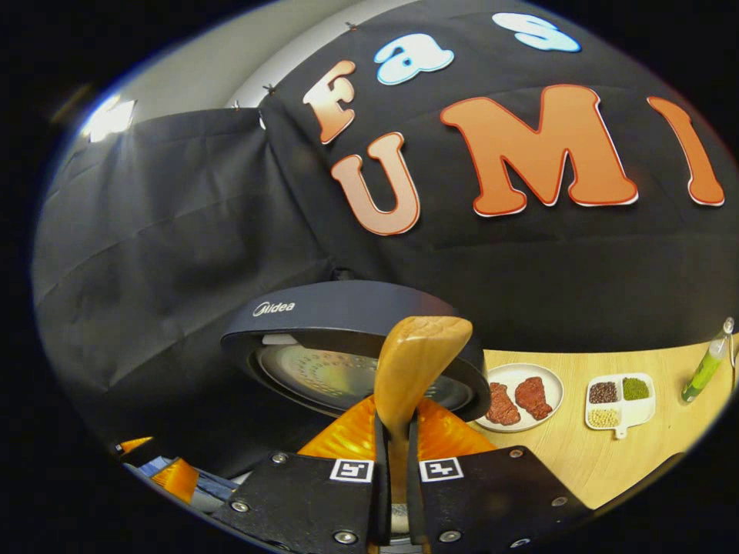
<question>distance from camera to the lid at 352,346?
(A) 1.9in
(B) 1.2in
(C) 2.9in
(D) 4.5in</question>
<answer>D</answer>
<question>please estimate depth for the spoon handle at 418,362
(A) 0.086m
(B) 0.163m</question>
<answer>A</answer>
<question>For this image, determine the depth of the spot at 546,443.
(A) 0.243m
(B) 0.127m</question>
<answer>A</answer>
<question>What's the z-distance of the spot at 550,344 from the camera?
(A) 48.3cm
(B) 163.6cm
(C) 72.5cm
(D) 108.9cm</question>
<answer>A</answer>
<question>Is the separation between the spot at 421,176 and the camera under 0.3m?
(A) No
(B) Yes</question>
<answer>A</answer>
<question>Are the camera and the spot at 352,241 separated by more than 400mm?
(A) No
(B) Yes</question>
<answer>B</answer>
